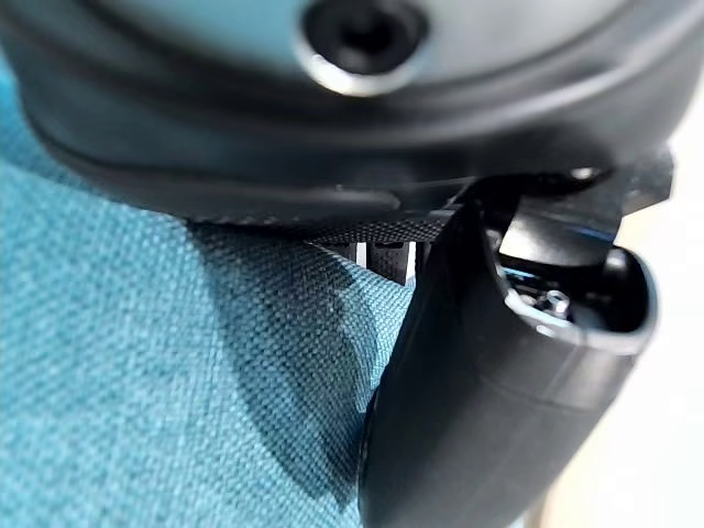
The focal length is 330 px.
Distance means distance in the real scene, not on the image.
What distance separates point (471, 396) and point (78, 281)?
0.074m

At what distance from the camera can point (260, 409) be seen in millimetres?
70

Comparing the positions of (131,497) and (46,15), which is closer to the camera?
(46,15)

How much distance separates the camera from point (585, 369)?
0.052m

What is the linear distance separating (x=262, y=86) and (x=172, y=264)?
0.043 m

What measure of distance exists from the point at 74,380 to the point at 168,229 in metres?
0.033

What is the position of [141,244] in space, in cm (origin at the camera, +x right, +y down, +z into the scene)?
(-4.5, -0.6, 6.6)

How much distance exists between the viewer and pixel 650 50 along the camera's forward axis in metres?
0.039

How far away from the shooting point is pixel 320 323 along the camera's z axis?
7.8 cm

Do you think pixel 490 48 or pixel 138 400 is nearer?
pixel 490 48

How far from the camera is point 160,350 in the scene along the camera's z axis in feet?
0.219

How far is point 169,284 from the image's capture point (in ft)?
0.227

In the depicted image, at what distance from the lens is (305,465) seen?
0.232 ft

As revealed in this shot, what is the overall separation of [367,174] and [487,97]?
0.067ft

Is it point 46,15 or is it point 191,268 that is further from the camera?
point 191,268

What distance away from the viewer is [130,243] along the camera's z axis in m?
0.065

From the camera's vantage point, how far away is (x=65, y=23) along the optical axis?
3.7 centimetres

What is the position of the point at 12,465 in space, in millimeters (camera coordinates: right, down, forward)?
(-57, 30, 52)

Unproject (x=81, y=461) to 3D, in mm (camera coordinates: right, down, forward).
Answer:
(-52, 34, 60)

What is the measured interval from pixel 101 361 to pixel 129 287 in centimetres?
1.5
